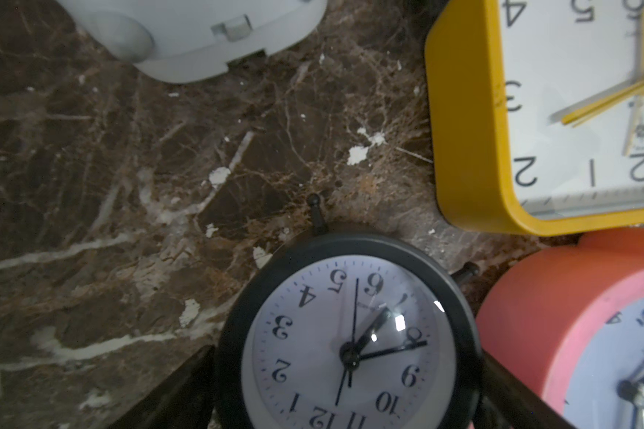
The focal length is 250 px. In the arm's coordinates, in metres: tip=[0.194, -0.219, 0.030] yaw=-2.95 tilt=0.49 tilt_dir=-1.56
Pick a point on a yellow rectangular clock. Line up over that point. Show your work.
Yellow rectangular clock: pixel (562, 83)
Spot straight below the gripper: (340, 359)
Error right in the picture ≈ 0.084 m
Error up in the picture ≈ 0.099 m
Picture right, in the arm's axes = (cos(yaw), sin(yaw)) = (cos(-2.95), sin(-2.95)) = (-0.982, -0.190)
Picture up, in the arm's axes = (-sin(yaw), cos(yaw)) = (0.190, -0.982)
Move = error right × picture right + error up × picture up = 0.084 × (-0.982, -0.190) + 0.099 × (0.190, -0.982) = (-0.064, -0.113) m
New position = tip + move = (0.194, -0.219) + (-0.064, -0.113) = (0.130, -0.332) m
Distance to move = √((-0.064)² + (-0.113)²) = 0.130 m
Lined up before moving (within 0.02 m)? 0.130 ≥ 0.02, so no
